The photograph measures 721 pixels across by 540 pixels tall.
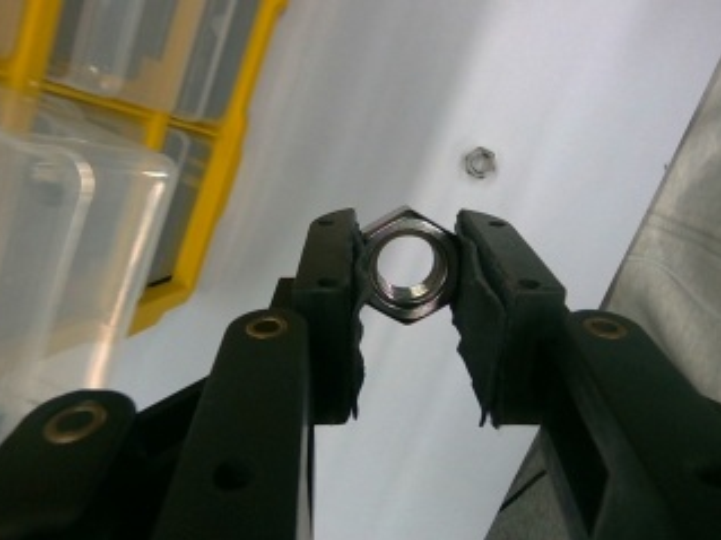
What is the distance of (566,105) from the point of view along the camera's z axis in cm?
35.9

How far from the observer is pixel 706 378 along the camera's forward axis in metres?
0.37

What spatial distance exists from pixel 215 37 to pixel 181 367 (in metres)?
0.27

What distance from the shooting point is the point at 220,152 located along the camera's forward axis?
1.223ft

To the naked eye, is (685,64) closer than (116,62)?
No

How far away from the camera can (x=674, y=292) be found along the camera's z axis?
37.5cm

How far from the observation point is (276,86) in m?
0.39

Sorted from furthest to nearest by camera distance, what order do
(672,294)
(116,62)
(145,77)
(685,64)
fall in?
(672,294) → (685,64) → (145,77) → (116,62)

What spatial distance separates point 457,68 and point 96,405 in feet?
1.19

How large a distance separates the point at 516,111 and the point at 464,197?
0.242 feet

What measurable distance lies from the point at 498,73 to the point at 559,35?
50mm

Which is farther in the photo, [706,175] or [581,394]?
[706,175]

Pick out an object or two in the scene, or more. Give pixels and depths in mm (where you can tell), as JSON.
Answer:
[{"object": "steel hex nut", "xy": [410, 265], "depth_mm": 392}, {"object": "clear drawer", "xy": [19, 294]}]

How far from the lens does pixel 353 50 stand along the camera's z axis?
14.72 inches

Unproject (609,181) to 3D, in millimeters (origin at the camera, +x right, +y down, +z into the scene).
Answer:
(187, -66, 363)

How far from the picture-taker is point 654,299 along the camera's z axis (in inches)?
14.74

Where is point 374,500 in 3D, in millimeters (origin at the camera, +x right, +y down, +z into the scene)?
(12, 201, 426)

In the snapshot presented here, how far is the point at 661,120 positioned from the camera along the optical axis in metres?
0.35
